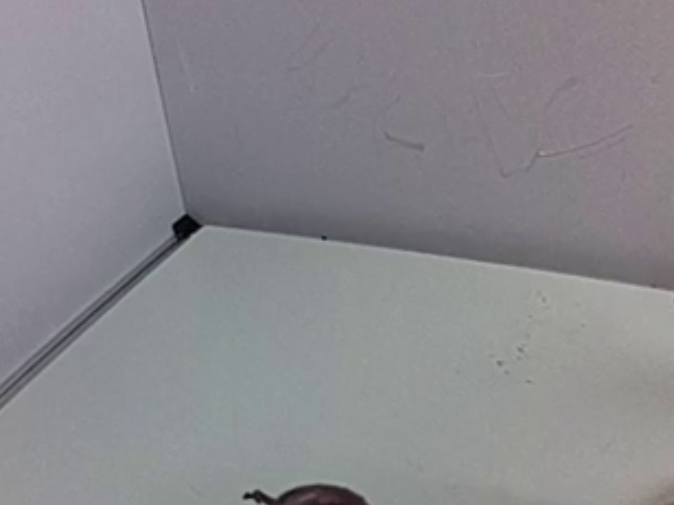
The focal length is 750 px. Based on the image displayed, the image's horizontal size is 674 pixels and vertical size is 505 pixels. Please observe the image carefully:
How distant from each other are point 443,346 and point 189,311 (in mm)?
260

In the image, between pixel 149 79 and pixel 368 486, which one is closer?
pixel 368 486

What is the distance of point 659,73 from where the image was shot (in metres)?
0.619

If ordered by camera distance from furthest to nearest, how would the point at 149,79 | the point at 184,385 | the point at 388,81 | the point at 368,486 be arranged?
the point at 149,79 > the point at 388,81 > the point at 184,385 > the point at 368,486

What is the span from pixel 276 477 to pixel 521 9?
0.458 metres

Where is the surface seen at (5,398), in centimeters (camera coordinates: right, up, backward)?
(-31.5, -13.5, -64.9)

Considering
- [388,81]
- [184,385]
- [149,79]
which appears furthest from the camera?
[149,79]

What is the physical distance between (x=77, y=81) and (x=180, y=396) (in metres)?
0.358

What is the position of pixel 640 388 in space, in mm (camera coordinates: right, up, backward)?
(244, -105, -558)

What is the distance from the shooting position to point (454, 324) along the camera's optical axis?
666mm

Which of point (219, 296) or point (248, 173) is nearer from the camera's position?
point (219, 296)

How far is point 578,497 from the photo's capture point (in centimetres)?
47.2

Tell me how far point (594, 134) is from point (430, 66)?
171mm

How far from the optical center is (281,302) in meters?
0.728

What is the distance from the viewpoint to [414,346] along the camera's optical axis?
0.645m

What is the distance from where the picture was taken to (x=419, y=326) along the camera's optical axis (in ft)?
2.192

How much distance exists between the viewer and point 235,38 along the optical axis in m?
0.791

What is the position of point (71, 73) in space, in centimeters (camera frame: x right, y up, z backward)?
(-27.6, 19.1, -73.4)

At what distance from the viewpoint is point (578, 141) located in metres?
0.684

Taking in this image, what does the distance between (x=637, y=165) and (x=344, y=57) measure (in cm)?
31.0

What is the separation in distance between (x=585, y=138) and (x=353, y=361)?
30.5 cm

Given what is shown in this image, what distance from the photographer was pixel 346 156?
806 mm

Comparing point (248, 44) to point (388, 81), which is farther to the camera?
point (248, 44)
